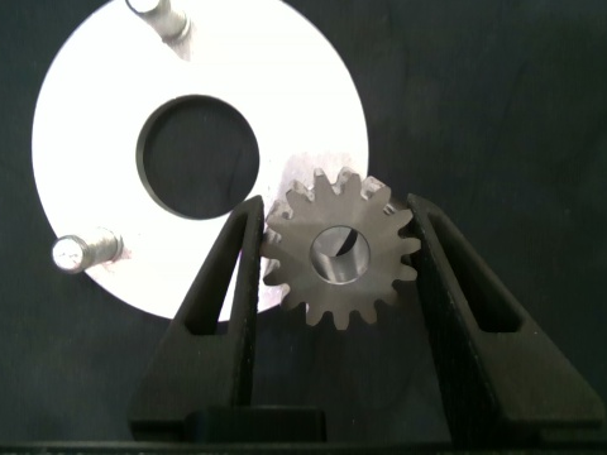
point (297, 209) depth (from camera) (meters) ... 0.104
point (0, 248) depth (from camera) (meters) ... 0.179
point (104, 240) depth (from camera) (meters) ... 0.160
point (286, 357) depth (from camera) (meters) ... 0.183
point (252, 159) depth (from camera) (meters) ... 0.172
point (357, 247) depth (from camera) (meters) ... 0.114
